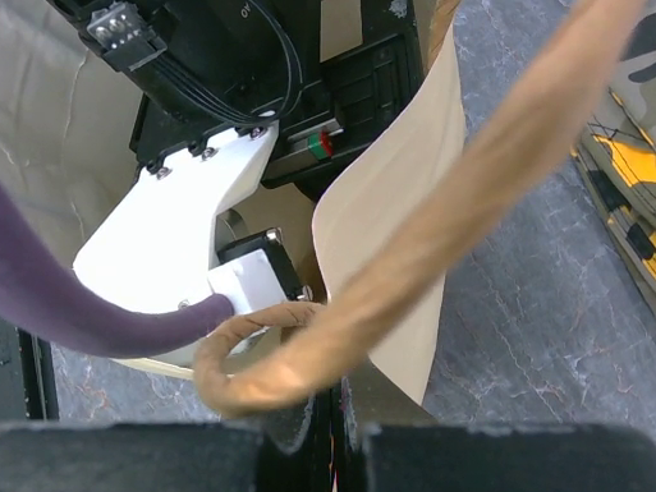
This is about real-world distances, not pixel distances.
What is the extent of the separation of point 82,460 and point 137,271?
0.121 metres

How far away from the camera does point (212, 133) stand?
17.5 cm

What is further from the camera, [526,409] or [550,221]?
[550,221]

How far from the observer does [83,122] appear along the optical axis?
0.226 m

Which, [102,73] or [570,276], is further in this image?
[570,276]

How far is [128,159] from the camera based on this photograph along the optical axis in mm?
254

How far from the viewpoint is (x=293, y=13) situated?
181 mm

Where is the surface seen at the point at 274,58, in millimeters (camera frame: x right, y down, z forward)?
(-18, -63, 172)

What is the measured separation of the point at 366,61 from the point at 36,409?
0.392m

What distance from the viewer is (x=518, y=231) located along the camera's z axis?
38.2cm

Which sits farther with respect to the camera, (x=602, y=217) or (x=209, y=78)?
(x=602, y=217)

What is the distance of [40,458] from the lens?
33mm

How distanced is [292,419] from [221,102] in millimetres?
118

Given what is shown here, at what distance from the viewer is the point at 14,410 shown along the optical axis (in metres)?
0.406

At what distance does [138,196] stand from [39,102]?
0.079m

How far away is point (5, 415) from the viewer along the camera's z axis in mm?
406

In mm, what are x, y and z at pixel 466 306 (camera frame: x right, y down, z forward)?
(105, 46, 376)

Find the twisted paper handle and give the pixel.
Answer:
(482,178)
